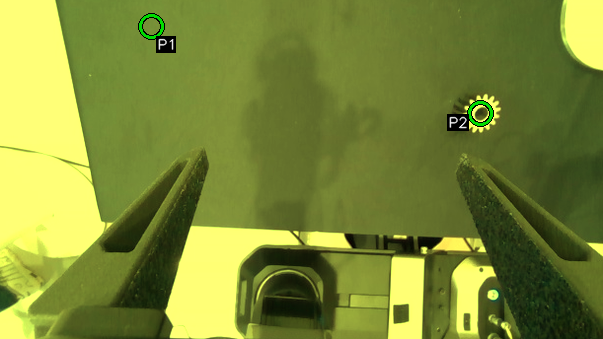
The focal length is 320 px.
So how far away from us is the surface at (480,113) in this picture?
roughly 35.6 centimeters
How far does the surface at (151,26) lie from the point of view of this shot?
roughly 33.4 centimeters
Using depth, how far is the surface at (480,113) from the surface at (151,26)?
roughly 36.8 centimeters
